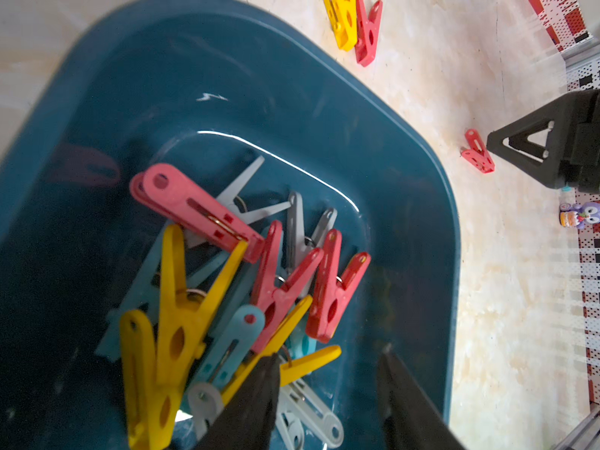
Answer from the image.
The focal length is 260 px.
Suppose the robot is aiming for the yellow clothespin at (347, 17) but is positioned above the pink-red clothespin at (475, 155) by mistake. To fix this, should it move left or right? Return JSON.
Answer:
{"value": "left"}
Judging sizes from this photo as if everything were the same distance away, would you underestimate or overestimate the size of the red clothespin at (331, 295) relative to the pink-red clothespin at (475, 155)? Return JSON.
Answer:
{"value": "overestimate"}
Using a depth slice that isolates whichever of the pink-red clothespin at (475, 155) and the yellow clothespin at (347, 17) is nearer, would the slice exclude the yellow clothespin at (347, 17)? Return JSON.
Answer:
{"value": "no"}
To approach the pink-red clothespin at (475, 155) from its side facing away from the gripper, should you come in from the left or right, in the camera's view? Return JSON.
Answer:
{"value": "right"}
